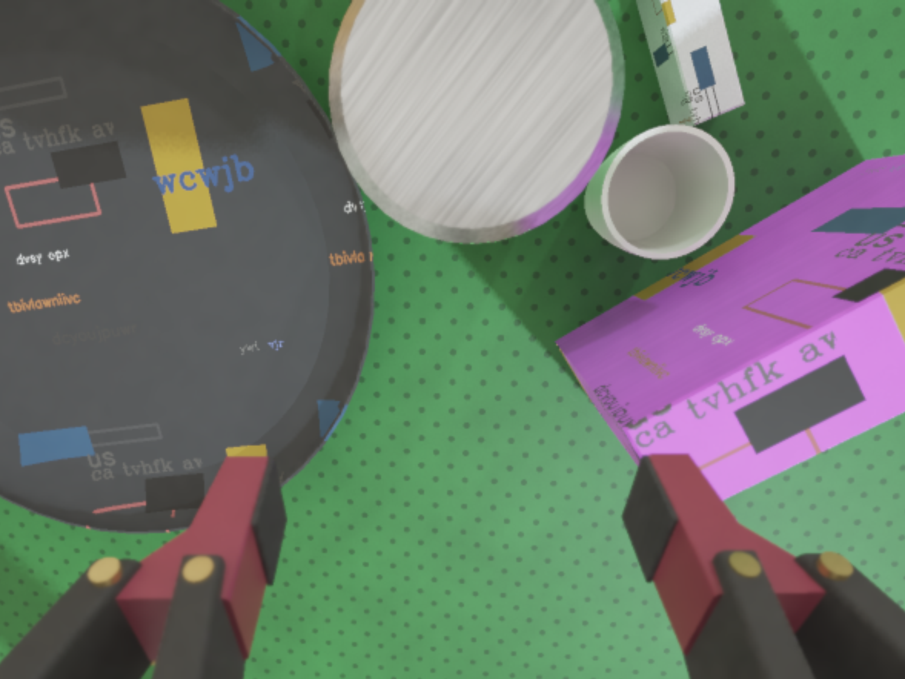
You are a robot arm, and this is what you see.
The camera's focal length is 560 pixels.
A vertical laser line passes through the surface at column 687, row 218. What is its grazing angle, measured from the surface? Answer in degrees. 5
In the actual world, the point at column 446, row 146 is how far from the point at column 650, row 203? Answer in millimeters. 132
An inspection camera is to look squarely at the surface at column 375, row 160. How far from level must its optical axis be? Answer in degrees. 90
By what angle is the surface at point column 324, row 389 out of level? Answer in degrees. 25
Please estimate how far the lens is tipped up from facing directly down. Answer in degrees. 12
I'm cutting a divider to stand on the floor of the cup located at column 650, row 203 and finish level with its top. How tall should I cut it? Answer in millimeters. 40
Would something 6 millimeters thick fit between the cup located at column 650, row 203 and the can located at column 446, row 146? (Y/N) Y.
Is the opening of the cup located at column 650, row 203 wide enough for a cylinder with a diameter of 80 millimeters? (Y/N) N.
